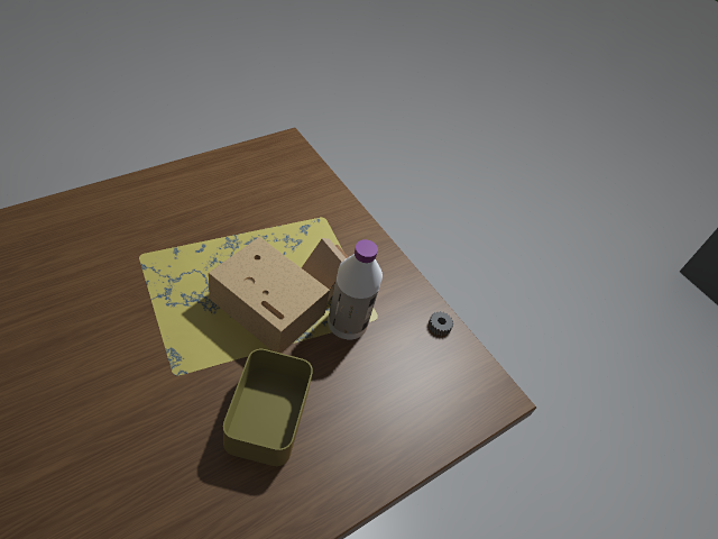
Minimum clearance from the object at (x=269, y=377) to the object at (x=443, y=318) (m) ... 0.218
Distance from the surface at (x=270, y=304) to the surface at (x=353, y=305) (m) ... 0.118
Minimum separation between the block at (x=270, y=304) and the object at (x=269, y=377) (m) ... 0.026
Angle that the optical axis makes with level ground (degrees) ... 49
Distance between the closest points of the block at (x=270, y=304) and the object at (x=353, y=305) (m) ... 0.006
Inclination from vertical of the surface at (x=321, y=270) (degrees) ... 32
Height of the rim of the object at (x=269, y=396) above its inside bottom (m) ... 0.049
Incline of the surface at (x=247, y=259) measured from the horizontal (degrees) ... 0
